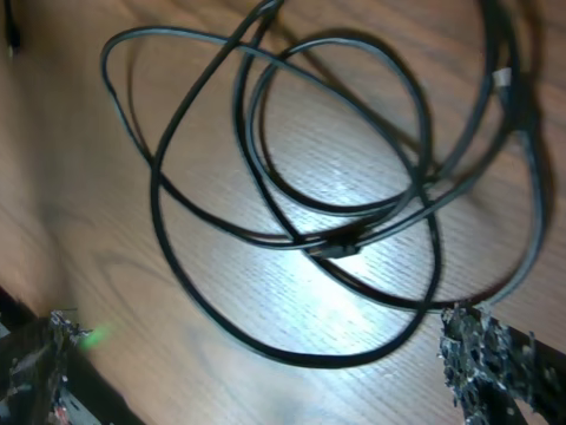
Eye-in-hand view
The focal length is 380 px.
In camera coordinates, the spot at [223, 377] has a depth of thirty-one centimetres.
In camera coordinates, the spot at [321, 139] has a depth of twenty-two centimetres.
In camera coordinates, the spot at [166, 80] has a depth of twenty-five centimetres.
In camera coordinates, the spot at [245, 84] has a depth of twenty-two centimetres.
In camera coordinates, the spot at [551, 46] has a depth of sixteen centimetres.
In camera coordinates, the spot at [254, 104] has a depth of twenty-two centimetres.
In the real scene, the spot at [245, 84] and the spot at [166, 80] are separated by six centimetres, point to point.
The z-distance from the camera to the spot at [472, 372] is nine centimetres.
